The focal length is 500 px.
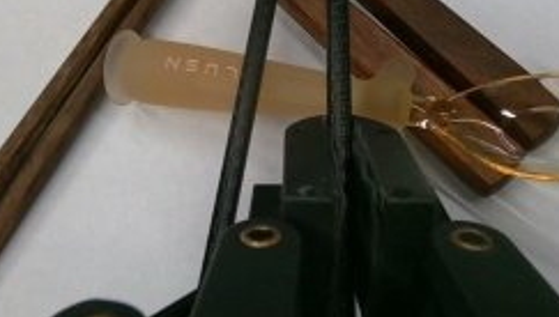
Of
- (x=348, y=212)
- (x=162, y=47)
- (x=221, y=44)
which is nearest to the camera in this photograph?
(x=348, y=212)

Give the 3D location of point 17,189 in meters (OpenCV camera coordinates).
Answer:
(-0.071, 0.008, 0.138)

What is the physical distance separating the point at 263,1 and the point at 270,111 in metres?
0.027

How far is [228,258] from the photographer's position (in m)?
0.066

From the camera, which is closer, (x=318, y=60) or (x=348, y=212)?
(x=348, y=212)

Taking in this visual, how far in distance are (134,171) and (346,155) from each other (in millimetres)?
70

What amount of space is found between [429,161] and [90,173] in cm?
9.3

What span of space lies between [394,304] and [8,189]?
4.39 inches

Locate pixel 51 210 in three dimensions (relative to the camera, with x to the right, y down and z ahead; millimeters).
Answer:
(-62, 14, 139)

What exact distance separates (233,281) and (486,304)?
0.029 metres

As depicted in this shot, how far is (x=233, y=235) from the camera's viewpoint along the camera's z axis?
71 mm

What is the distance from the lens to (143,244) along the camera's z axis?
13.4cm

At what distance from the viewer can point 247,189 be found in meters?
0.137

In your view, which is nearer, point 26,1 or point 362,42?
point 362,42

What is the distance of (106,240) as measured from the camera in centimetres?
13.5

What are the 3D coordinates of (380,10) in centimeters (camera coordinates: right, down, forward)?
(2.9, -4.2, 13.9)

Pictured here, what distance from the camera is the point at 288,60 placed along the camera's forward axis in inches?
5.69

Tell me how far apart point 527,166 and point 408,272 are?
0.226 ft

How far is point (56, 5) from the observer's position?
0.154m

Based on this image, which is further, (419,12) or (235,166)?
(419,12)

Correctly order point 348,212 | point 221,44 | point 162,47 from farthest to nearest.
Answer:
point 221,44
point 162,47
point 348,212

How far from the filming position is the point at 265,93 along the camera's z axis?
120 mm

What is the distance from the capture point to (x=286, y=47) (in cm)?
14.6
